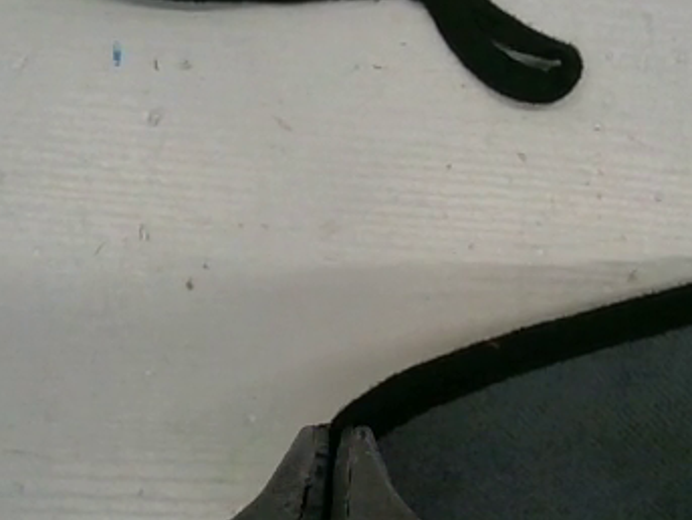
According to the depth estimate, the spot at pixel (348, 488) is 11 cm from the camera.
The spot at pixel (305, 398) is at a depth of 21 cm.
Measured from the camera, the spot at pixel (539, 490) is 20 cm away.
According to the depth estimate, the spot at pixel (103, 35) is 21 cm from the camera.
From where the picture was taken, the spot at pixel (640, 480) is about 20 cm away.
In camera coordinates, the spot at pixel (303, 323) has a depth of 21 cm.
